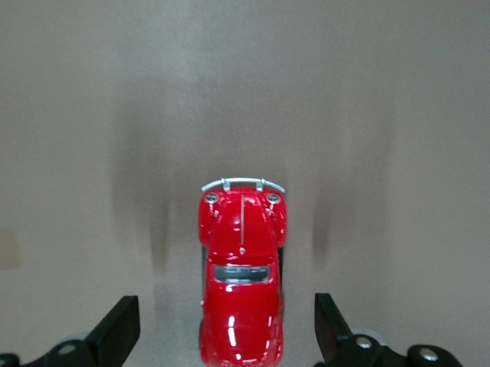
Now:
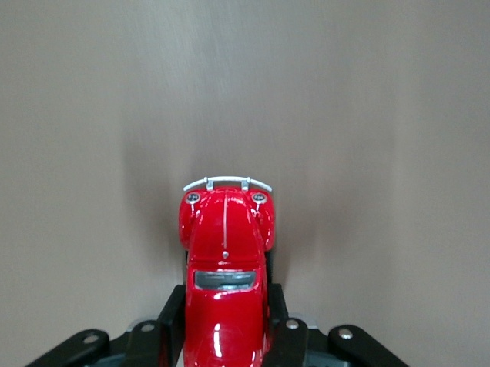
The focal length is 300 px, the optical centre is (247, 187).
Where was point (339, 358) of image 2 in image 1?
on the gripper
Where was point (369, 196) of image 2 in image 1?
[383, 278]
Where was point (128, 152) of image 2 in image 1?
[163, 245]
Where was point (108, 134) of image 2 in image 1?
[145, 229]
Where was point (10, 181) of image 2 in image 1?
[56, 273]
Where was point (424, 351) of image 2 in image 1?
out of view
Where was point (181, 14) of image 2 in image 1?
[210, 121]
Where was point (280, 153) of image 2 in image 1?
[302, 243]
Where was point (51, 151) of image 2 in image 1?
[93, 246]
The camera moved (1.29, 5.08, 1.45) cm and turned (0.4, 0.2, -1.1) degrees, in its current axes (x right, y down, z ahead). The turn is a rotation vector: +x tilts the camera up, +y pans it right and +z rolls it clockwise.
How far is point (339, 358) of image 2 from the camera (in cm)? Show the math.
In image 1: it moves with the camera, so can't triangulate
Depth by eye ≈ 10.1 cm
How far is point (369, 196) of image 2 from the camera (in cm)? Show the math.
In image 1: (383, 278)
Lens distortion: small
Without the rotation = (383, 278) rotated by (-0.4, -0.2, 1.1) degrees = (380, 283)
Shift in y = 283 - 196 = 87 px
Pixels from centre = 283 - 187 = 96 px
Depth = (focal length · move down - pixels from centre · move ahead) / shift = (300 · 5.08 - 96 · 1.45) / 87 = (1524 - 139.2) / 87 = 1384.8 / 87 = 15.9 cm
